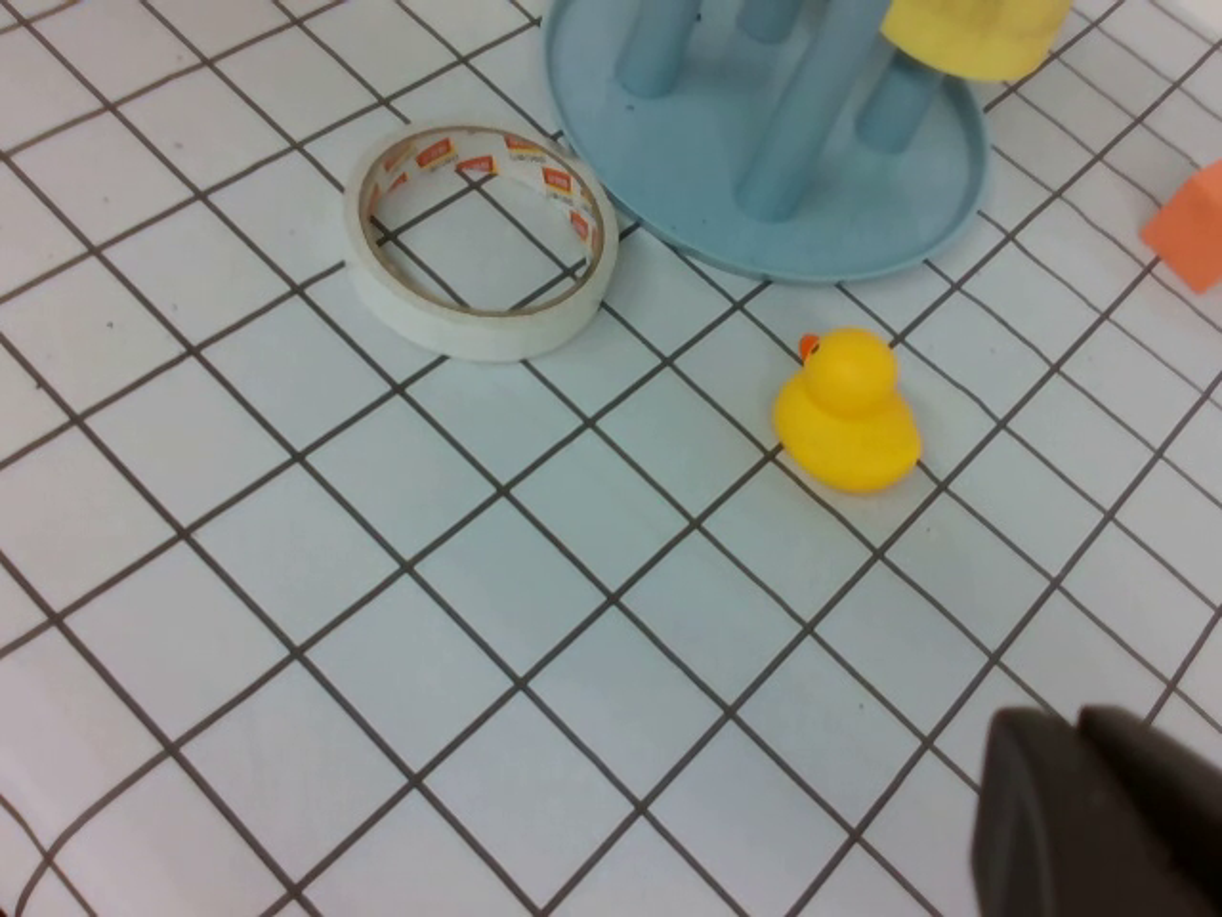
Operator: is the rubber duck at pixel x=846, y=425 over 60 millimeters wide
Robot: no
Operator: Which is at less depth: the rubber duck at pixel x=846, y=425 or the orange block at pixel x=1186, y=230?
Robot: the rubber duck
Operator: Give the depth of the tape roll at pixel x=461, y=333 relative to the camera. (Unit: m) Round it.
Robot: 0.36 meters
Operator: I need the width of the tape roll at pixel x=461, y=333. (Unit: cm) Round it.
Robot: 9 centimeters
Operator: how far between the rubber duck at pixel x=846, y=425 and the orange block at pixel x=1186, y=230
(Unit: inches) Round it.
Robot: 8 inches
